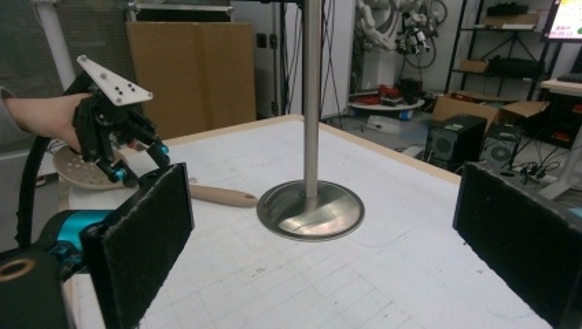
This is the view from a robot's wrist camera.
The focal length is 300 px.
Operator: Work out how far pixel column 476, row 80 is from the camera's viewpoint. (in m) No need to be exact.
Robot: It's roughly 3.09 m from the lens.
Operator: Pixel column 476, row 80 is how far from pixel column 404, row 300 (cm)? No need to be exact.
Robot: Close to 351 cm.
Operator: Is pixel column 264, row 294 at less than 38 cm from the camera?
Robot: Yes
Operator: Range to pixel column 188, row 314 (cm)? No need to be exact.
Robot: About 26 cm.
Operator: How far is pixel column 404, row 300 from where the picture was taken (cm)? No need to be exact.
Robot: About 27 cm.
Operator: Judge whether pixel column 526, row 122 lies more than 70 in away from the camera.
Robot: Yes
